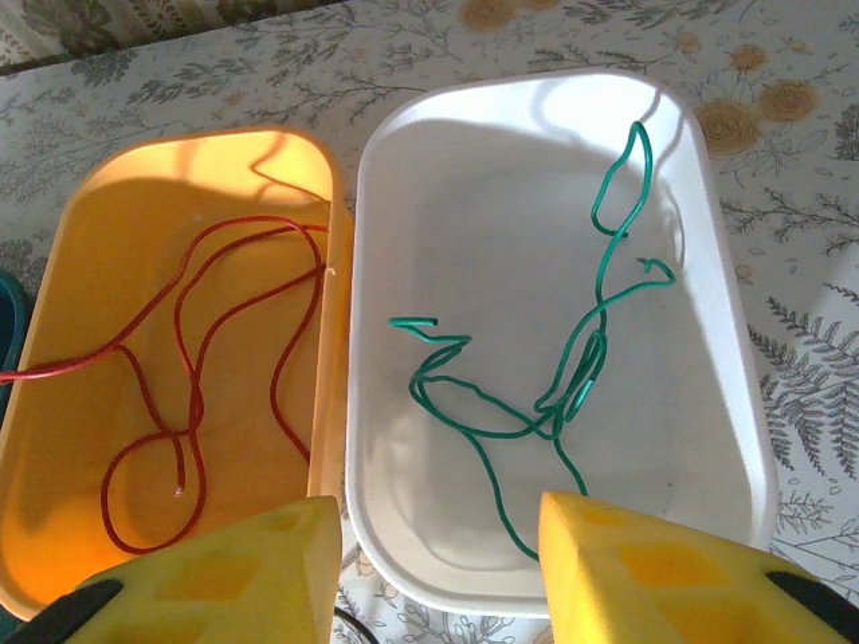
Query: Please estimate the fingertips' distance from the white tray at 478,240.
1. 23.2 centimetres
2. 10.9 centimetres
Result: 1. 23.2 centimetres
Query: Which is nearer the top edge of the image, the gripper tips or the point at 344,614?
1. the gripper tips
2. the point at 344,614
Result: 1. the gripper tips
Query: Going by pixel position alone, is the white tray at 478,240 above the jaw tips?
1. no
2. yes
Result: 2. yes
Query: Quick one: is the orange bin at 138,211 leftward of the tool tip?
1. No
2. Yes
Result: 2. Yes
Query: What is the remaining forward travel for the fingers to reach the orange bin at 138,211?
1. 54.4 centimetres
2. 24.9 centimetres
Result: 2. 24.9 centimetres
